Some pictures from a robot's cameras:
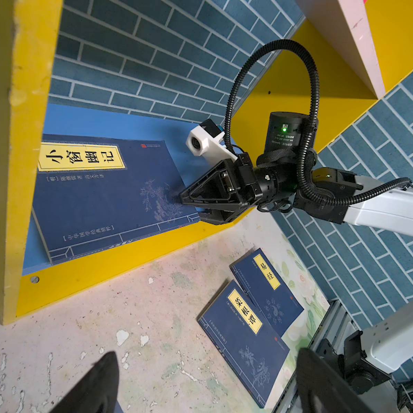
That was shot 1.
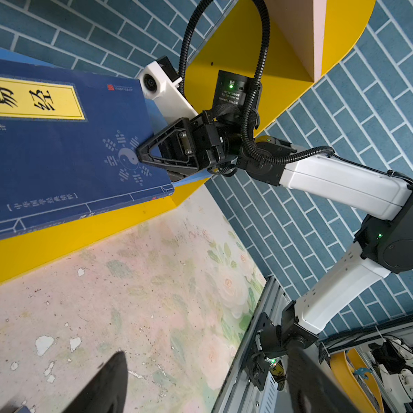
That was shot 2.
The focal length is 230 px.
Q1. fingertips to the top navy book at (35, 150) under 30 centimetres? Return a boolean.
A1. True

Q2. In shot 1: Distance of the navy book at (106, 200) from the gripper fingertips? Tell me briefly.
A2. My estimate: 20.6 centimetres.

